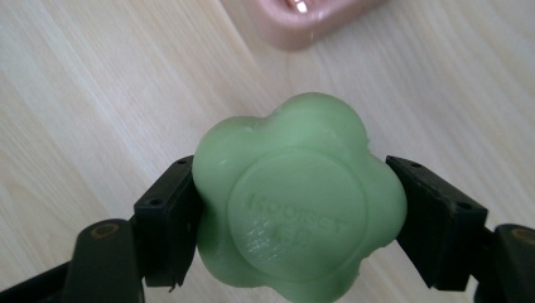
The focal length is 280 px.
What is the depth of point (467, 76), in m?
0.153
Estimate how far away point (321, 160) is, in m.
0.062
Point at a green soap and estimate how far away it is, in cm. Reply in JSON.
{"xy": [303, 197], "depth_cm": 6.3}
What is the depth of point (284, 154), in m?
0.063
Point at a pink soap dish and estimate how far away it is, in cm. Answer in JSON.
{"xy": [294, 22], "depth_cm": 12.0}
